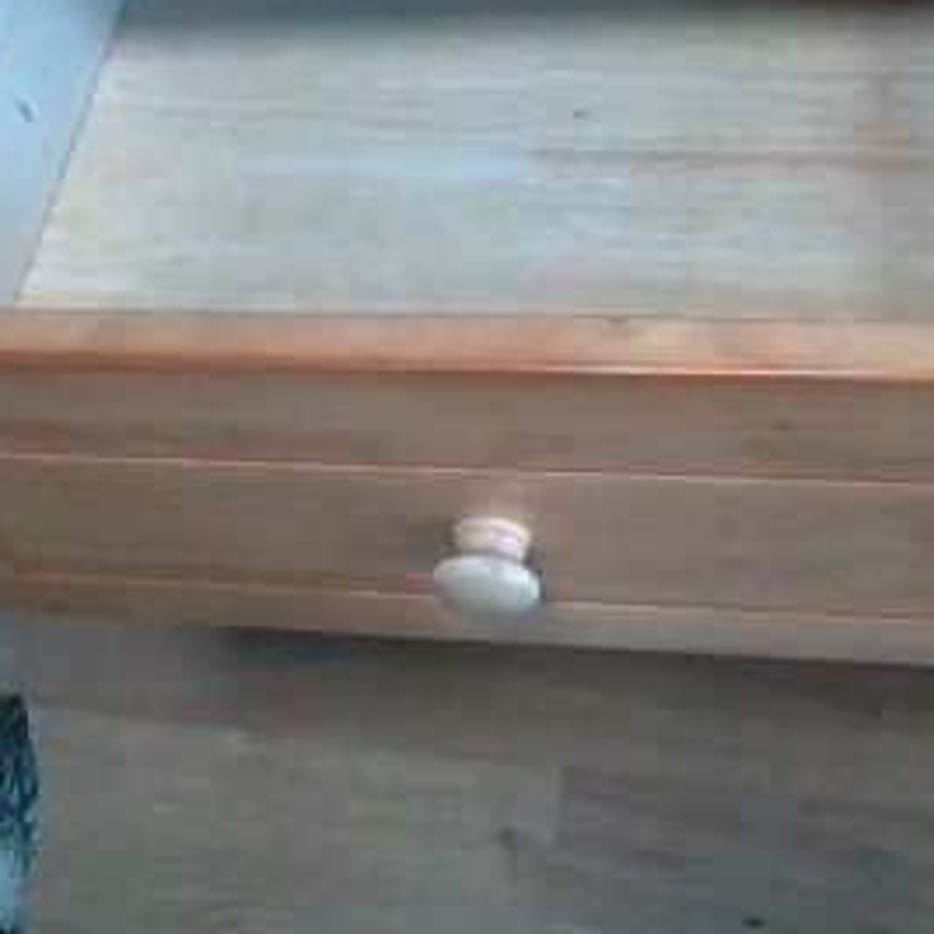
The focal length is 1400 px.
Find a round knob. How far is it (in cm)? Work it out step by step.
Location: (487, 578)
Endpoints: (487, 519), (487, 617)
Apparent size = 617 - 519 = 98 px
Real size ≈ 2.2 cm
Distance = focal length * real size / apparent size = 1400 * 2.2 / 98 = 31.4 cm
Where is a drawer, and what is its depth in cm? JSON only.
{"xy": [753, 211], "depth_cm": 41.1}
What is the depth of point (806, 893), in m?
0.59
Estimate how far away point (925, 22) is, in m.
0.43
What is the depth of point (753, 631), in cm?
35.9
